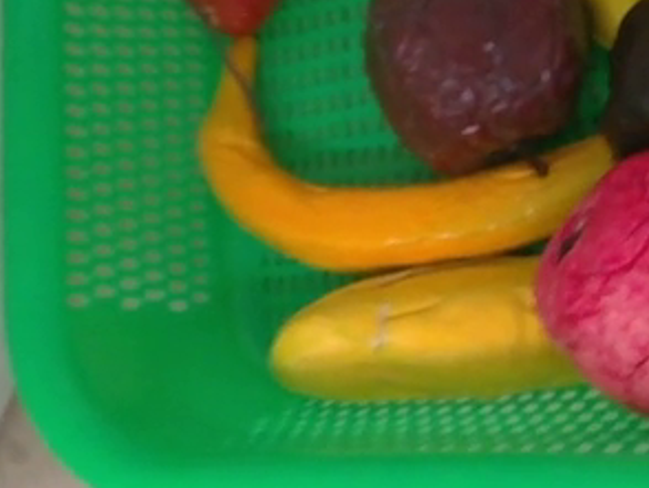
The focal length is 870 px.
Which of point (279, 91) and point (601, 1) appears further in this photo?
point (279, 91)

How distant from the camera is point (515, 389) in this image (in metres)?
0.269

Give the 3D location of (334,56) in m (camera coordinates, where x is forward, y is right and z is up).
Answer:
(0.344, 0.004, 0.073)

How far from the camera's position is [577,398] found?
0.855 feet

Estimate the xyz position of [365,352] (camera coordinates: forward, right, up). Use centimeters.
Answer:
(28.0, 1.3, -3.5)

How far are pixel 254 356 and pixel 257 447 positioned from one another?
63mm

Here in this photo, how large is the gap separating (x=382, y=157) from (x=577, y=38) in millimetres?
92

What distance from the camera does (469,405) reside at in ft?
0.890

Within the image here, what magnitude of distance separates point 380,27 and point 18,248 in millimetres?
134

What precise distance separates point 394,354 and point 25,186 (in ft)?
0.425

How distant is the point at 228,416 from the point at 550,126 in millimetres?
140

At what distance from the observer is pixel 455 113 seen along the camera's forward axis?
266mm

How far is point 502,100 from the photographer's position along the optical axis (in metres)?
0.261

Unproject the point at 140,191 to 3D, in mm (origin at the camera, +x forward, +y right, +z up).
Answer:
(308, -65, 18)

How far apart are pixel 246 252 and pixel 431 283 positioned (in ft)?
0.282

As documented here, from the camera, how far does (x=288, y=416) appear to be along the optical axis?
293mm

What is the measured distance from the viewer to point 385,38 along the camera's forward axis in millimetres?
269

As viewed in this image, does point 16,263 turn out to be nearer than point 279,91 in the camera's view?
Yes

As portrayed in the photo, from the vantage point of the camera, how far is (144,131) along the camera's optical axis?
312 mm

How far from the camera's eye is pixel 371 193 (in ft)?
0.990
